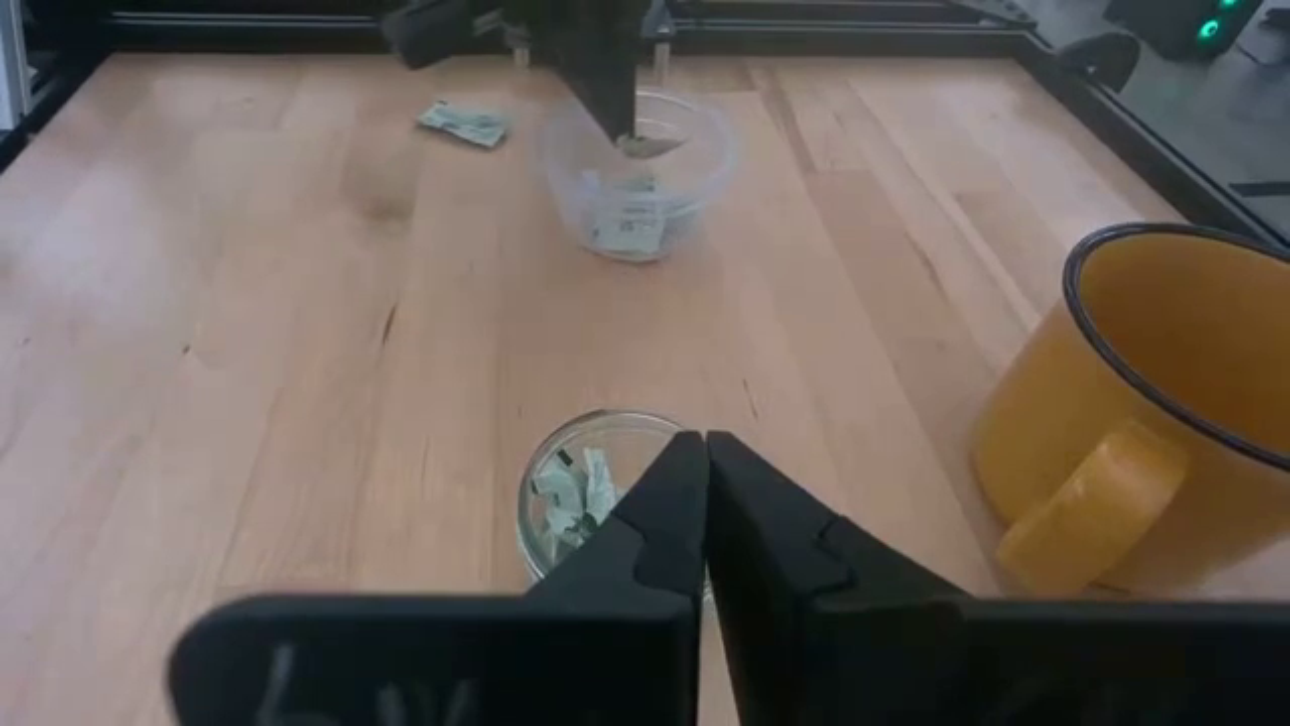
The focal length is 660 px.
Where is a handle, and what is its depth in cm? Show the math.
Pixel: (1081, 531)
Edge pixels: (1026, 583), (1168, 440)
Apparent span = √((1168 - 1026)² + (583 - 440)²) = 202 px
Actual span ≈ 6.3 cm
Distance = focal length × actual span / apparent span = 660 × 6.3 / 202 = 20.6 cm
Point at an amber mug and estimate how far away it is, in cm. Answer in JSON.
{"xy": [1131, 450], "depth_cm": 18.5}
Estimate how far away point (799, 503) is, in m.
0.078
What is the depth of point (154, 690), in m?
0.198
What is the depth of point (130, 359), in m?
0.281
